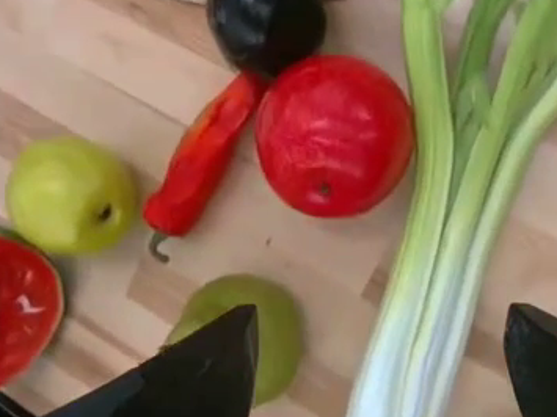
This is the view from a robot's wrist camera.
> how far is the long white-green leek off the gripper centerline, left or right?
right: 4.1cm
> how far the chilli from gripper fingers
22.6cm
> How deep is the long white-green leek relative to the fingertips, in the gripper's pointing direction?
14.9cm
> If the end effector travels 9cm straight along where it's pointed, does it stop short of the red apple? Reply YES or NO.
YES
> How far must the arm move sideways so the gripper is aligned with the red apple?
left: 1.2cm
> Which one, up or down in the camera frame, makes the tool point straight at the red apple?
up
